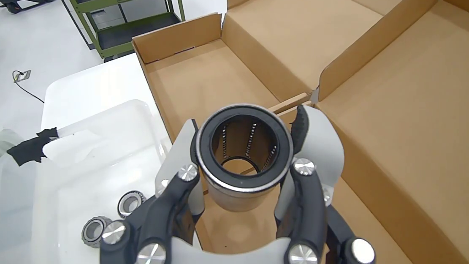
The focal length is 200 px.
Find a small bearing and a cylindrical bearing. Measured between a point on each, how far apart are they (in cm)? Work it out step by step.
Small bearing: at (92, 232), depth ≈ 25.7 cm
Cylindrical bearing: at (248, 133), depth ≈ 12.2 cm
Offset across the image ≈ 24.3 cm
Depth offset = 25.7 − 12.2 = 13.5 cm
Total distance = √(offset across the image² + depth offset²) = √(24.3² + 13.5²) = 27.8 cm
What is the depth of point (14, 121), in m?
1.145
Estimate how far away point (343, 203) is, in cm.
25.7
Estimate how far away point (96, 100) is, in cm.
41.5
